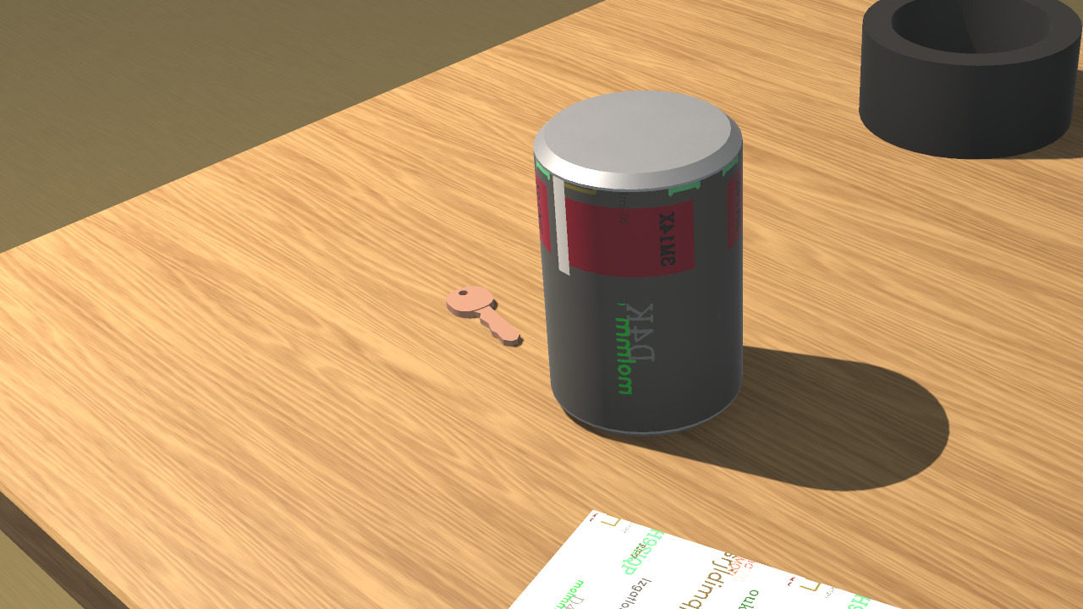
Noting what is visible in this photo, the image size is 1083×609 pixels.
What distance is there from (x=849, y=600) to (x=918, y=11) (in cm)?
41.2

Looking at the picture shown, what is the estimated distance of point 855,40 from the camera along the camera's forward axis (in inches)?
35.89

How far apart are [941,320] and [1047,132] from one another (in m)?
0.166

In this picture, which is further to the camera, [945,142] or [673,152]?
[945,142]

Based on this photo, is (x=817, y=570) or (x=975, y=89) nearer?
(x=817, y=570)

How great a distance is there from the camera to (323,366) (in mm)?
670

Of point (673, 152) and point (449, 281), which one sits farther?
point (449, 281)

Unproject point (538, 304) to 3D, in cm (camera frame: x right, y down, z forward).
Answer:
(-0.1, 0.0, 69.9)

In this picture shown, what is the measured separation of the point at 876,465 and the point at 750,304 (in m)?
0.117

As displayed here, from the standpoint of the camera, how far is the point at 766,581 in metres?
0.522

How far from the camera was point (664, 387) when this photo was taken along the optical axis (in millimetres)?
600

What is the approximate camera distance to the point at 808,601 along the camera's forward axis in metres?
0.513

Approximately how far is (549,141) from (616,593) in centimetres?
16.1

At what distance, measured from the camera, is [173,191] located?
810mm

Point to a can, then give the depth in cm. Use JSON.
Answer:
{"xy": [642, 260], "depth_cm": 57.1}

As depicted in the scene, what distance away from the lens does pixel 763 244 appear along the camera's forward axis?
73.0 cm

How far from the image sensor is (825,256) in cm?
71.8

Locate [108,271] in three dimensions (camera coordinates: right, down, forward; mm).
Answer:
(-195, -15, 747)
